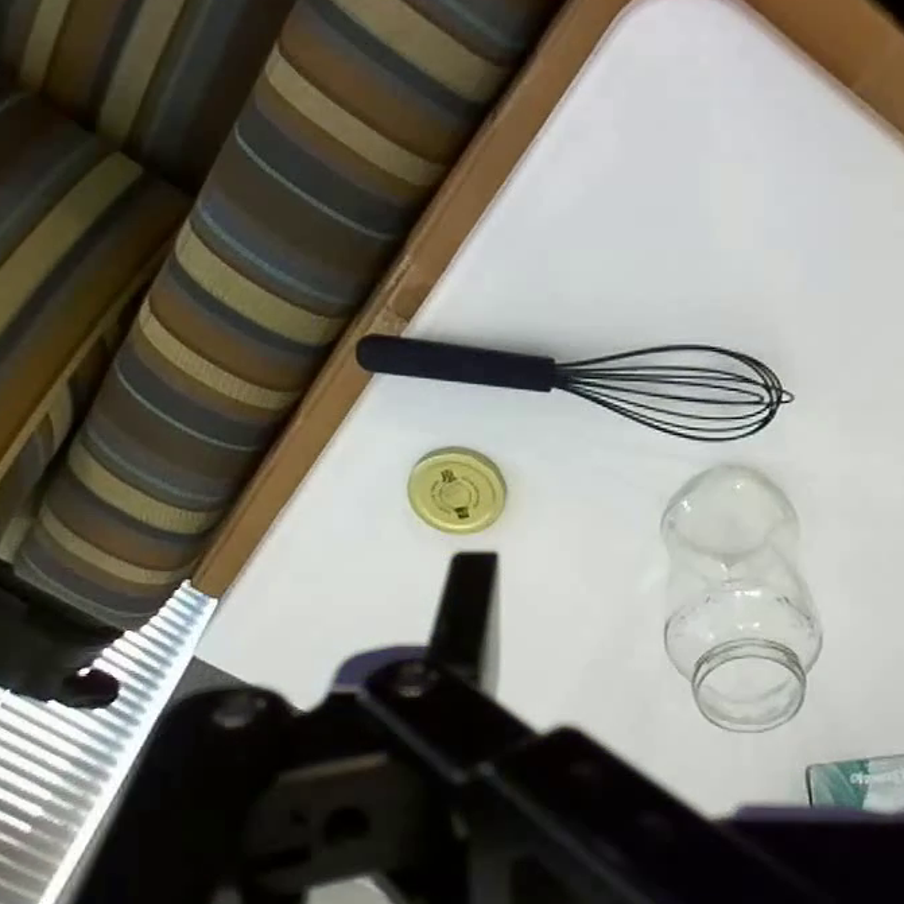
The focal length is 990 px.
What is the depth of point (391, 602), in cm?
74.3
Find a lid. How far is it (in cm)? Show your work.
Pixel: (457, 491)
Endpoints: (407, 490), (504, 490)
Apparent size = 504 - 407 = 97 px
Actual size ≈ 6.7 cm
Depth = focal length × actual size / apparent size = 990 × 6.7 / 97 = 68.4 cm
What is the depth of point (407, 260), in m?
0.623
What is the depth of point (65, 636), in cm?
108.0
